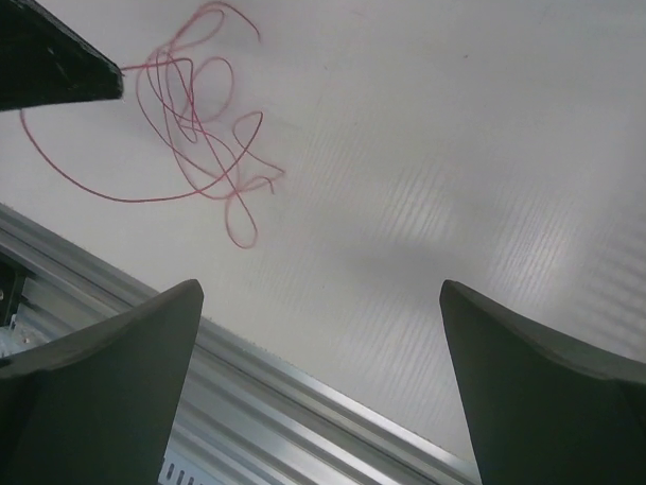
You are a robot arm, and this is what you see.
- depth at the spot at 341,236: 0.313 metres
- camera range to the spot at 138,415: 0.100 metres
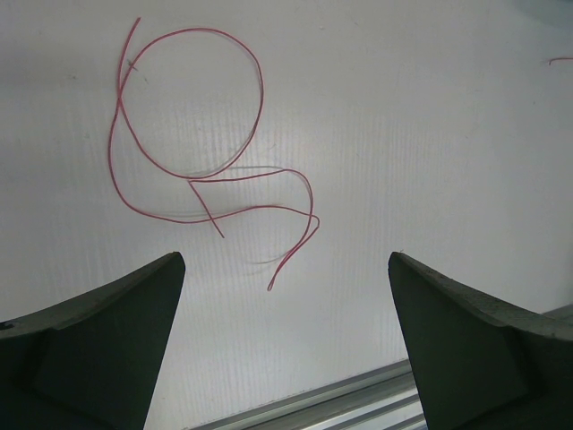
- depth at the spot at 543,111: 0.367 metres
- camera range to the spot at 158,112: 0.223 metres
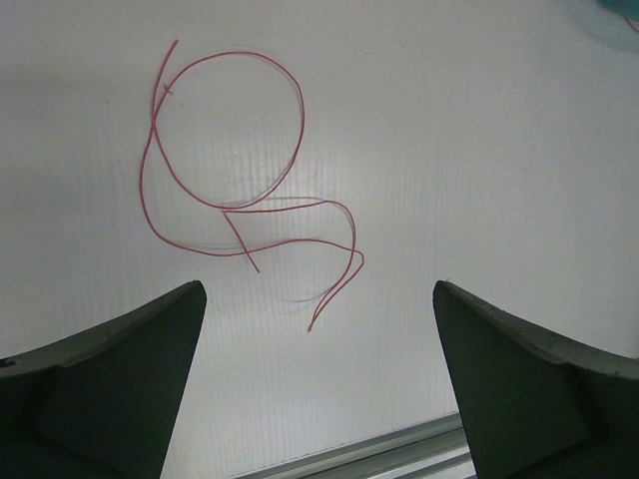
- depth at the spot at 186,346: 0.130 metres
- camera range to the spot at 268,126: 0.251 metres
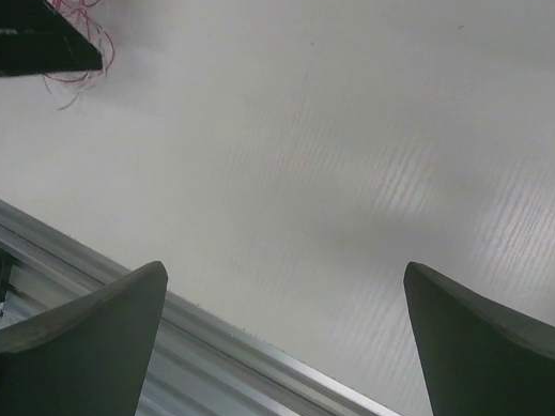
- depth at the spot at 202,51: 0.338 metres
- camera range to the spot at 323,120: 0.305 metres
